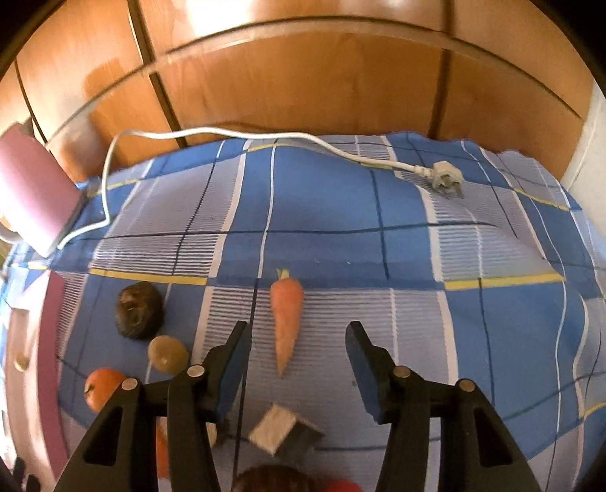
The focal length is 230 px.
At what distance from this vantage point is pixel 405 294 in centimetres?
15.0

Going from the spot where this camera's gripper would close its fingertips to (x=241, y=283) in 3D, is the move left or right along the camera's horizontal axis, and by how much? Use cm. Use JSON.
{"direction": "left", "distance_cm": 4.2}

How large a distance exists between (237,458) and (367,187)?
216 mm

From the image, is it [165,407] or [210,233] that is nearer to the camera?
[165,407]

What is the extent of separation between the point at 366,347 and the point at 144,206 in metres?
0.275

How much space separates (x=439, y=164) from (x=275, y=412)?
0.807ft

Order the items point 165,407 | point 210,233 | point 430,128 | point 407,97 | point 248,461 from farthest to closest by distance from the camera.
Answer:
point 430,128, point 407,97, point 210,233, point 248,461, point 165,407

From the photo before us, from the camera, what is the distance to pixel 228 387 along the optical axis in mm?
75

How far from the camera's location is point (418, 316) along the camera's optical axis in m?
0.140

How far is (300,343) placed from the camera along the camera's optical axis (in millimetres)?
141

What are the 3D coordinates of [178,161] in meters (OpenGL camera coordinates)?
(-0.164, 0.143, -0.269)

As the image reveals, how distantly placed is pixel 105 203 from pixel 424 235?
0.327 m

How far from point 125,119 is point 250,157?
0.863ft

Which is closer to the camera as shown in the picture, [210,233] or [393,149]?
[210,233]

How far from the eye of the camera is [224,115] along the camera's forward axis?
0.879ft

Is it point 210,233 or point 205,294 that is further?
point 210,233

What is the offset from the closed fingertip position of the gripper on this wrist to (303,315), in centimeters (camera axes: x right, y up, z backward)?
(0.3, 0.3, -2.1)

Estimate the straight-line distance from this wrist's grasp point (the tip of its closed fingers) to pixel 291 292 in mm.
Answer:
25

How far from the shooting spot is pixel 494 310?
0.129 meters

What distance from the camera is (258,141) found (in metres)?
0.241

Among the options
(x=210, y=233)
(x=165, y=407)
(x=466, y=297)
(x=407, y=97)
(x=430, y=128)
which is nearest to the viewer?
(x=165, y=407)

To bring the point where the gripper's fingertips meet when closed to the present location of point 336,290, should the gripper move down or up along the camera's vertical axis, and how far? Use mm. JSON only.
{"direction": "up", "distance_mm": 19}

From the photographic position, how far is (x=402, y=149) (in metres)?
0.242

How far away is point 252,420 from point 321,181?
19.0cm

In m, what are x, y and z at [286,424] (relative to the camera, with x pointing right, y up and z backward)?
(-0.005, -0.075, -0.091)

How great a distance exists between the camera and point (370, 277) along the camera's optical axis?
160 mm

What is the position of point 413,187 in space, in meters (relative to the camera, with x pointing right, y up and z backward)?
(0.094, 0.063, -0.167)
